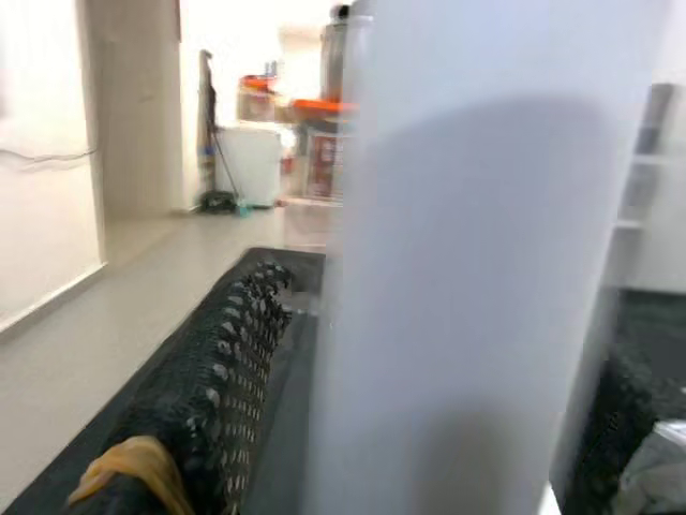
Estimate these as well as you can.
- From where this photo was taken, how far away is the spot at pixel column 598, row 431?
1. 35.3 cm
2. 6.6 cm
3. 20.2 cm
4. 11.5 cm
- 2
